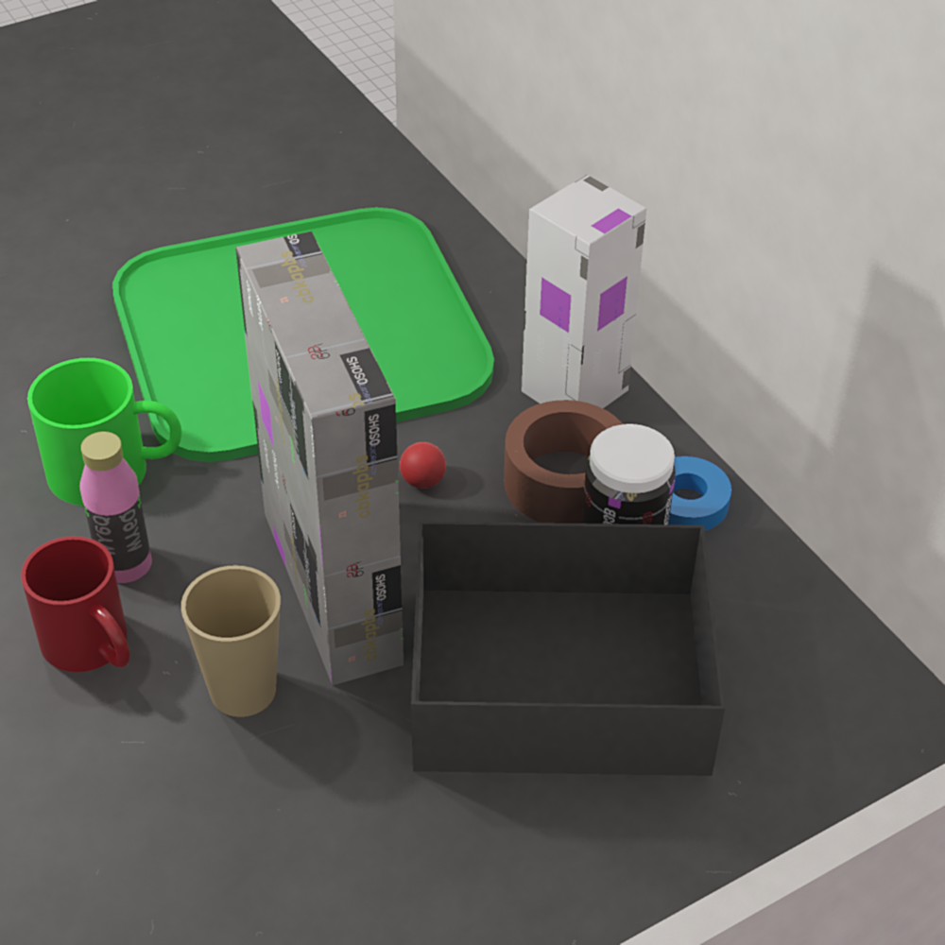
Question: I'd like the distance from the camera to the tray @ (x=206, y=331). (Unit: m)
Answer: 1.60 metres.

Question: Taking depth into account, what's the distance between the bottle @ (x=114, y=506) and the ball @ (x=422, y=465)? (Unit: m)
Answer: 0.26 metres.

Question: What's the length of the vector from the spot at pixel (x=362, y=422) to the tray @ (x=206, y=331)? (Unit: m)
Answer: 0.51 metres.

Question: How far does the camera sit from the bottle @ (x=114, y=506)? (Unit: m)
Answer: 1.32 metres.

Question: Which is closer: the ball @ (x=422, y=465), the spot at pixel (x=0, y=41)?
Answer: The ball @ (x=422, y=465).

